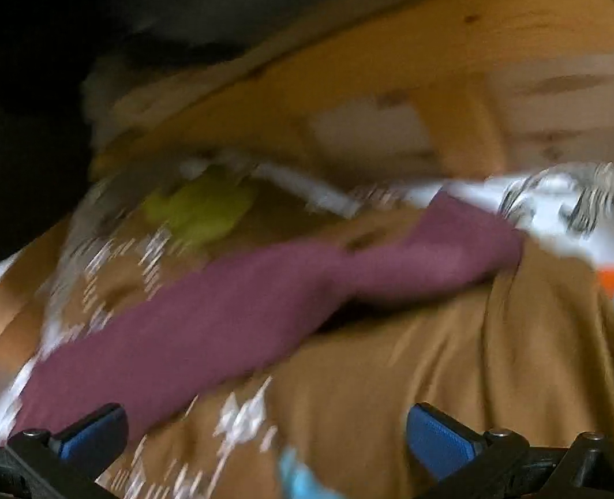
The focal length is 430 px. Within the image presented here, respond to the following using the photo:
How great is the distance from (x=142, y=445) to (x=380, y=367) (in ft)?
0.706

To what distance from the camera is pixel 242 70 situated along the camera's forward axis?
14.08 inches

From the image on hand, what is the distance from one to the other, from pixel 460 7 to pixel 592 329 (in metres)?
0.195

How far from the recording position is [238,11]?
235 mm

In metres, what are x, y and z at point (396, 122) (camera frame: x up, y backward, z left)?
(0.099, -0.322, -0.070)

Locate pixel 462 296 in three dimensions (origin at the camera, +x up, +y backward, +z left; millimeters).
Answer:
(-21, -198, -75)

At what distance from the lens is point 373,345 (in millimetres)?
210

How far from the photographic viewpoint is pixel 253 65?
34.5 centimetres

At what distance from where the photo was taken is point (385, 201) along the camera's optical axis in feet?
1.094

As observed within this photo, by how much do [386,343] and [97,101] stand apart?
34.5 centimetres

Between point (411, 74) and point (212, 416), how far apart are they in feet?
0.843

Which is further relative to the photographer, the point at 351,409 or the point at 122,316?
the point at 122,316

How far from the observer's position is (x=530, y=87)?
0.791ft

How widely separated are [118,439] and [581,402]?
156 millimetres

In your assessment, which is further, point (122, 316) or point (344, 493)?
point (122, 316)

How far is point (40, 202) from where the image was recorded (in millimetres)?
324

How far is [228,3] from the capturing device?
0.751 ft

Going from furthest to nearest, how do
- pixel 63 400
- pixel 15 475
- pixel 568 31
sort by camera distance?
pixel 63 400
pixel 568 31
pixel 15 475

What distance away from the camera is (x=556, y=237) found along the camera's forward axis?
22.5 centimetres

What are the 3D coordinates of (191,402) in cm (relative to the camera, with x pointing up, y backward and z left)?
(-9.5, -25.1, 7.1)

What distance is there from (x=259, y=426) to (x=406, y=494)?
9.2 centimetres

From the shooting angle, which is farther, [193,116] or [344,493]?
[193,116]

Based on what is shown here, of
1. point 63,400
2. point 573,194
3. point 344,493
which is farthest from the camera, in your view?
point 63,400
